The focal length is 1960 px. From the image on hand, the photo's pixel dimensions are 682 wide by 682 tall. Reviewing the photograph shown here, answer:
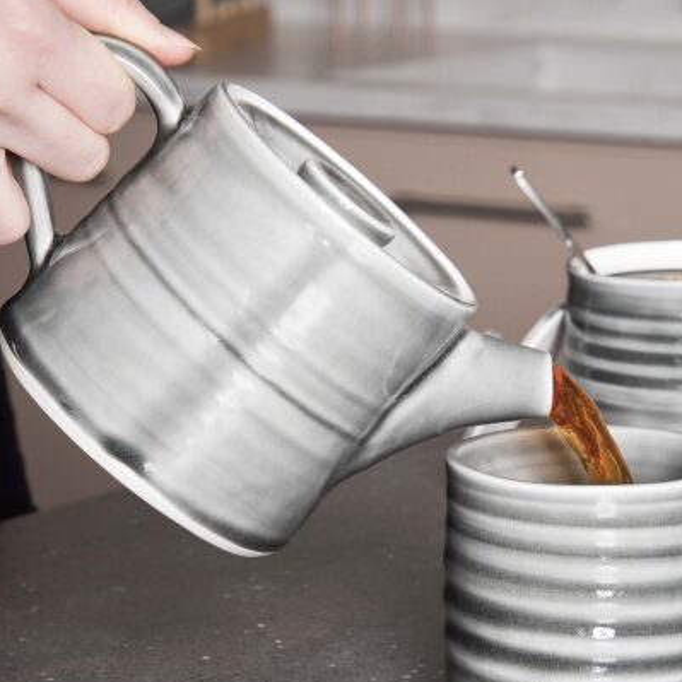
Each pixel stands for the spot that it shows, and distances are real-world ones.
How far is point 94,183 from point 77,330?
1.90 m

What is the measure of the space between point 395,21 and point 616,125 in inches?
40.5

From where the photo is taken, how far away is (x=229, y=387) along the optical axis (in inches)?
26.2

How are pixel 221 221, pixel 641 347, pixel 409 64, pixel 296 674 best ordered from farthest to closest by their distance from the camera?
pixel 409 64
pixel 641 347
pixel 296 674
pixel 221 221

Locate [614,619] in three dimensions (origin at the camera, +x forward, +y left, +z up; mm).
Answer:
(704, -98, -100)

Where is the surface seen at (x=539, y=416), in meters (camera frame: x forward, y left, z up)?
(0.74, -0.07, -0.03)

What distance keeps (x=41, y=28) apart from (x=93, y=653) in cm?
29

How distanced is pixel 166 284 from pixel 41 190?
0.08 meters

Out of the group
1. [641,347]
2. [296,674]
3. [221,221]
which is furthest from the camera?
[641,347]

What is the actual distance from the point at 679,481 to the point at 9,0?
29 cm

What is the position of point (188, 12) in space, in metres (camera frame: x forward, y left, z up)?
(3.14, 0.24, 0.52)

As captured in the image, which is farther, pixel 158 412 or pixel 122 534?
pixel 122 534

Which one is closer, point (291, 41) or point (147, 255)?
point (147, 255)

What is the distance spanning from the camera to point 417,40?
3.08 meters

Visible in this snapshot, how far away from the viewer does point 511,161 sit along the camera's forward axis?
2370 millimetres

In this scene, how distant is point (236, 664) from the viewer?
83 centimetres

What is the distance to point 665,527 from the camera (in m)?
0.70

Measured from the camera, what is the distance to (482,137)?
93.8 inches

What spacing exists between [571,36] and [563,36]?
0.04 ft

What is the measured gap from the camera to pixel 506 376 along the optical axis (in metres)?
0.72

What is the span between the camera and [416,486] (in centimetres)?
109

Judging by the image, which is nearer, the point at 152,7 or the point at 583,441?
the point at 583,441

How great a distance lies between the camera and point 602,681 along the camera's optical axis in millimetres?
706
